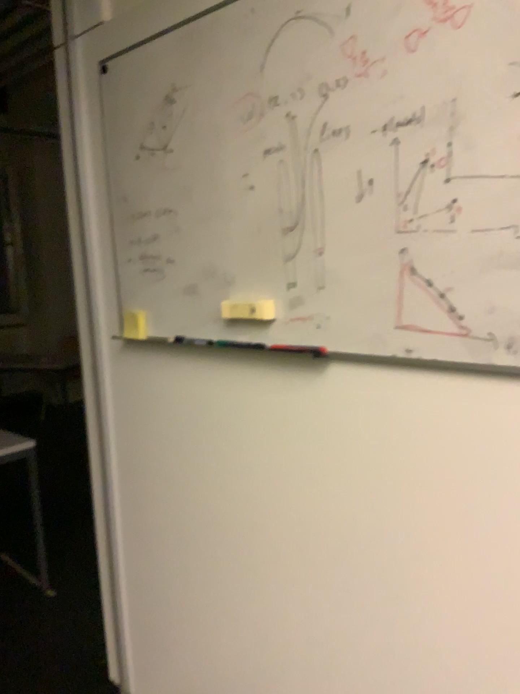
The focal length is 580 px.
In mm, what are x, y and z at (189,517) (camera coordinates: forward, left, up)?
(1604, 190, -490)

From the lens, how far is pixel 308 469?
1287 mm

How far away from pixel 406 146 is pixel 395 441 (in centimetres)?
55

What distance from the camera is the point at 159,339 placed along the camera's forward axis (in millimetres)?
1574

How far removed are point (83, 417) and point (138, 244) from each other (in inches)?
24.0

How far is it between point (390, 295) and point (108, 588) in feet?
4.75

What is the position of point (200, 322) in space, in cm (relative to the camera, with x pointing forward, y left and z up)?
(145, 15, 4)

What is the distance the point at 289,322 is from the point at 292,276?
97 millimetres

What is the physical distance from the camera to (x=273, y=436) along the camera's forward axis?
1.35 metres

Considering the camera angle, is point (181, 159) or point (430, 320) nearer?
point (430, 320)

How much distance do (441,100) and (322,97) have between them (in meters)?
0.25

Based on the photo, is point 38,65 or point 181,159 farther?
point 38,65

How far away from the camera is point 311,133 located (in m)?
1.15

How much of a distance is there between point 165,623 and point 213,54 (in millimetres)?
1575

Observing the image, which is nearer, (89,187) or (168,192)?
(168,192)

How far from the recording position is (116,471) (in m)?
1.85

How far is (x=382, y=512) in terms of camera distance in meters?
1.17

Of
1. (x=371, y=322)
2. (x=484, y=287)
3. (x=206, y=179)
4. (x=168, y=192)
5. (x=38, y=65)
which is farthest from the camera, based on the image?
(x=38, y=65)

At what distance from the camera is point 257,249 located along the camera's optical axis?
1.29 metres

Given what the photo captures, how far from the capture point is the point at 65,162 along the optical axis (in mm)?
1757

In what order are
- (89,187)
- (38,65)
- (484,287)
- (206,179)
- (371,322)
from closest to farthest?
1. (484,287)
2. (371,322)
3. (206,179)
4. (89,187)
5. (38,65)

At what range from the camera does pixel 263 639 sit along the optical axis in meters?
1.48

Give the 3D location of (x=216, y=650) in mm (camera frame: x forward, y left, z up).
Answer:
(1614, 117, -860)
